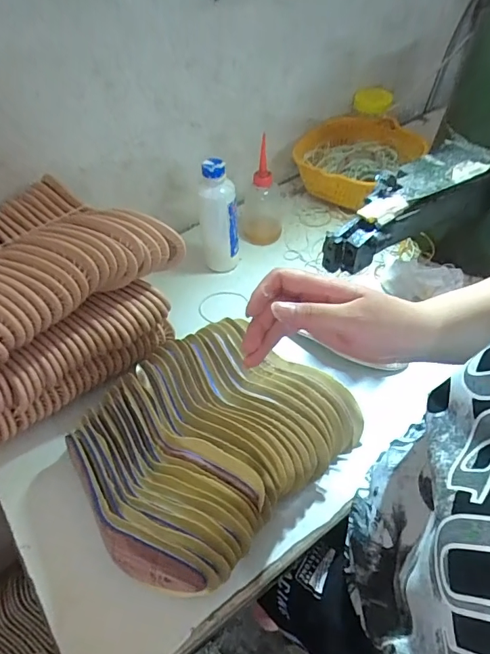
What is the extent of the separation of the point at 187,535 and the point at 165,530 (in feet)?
0.064

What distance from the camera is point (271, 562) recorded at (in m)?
0.445

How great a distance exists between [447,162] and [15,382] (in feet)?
1.845

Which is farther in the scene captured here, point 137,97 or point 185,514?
point 137,97

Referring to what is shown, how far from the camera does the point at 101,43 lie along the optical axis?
0.546 m

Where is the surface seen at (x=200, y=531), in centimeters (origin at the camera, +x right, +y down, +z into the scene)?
(-3.9, 18.2, 38.5)

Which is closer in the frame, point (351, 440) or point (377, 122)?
point (351, 440)

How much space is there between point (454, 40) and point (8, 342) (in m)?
0.862

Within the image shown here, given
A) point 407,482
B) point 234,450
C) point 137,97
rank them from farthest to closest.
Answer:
point 137,97 > point 234,450 > point 407,482

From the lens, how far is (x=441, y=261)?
0.690m

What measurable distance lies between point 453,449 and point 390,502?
131mm

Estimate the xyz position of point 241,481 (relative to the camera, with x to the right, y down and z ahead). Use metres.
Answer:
(-0.003, 0.147, 0.413)

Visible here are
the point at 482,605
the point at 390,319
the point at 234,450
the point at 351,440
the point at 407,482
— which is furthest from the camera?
the point at 351,440

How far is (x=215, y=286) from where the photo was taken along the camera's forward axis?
70.6cm

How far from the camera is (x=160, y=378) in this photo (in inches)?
20.32

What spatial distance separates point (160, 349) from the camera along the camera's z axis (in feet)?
1.813

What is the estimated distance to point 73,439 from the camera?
478 millimetres

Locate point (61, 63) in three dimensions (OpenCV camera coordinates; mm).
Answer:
(-217, -310, 534)

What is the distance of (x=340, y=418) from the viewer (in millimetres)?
499

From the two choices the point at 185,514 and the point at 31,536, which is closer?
the point at 185,514

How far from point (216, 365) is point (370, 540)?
25.1cm

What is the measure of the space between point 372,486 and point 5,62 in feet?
1.949

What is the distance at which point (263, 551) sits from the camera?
0.456 metres
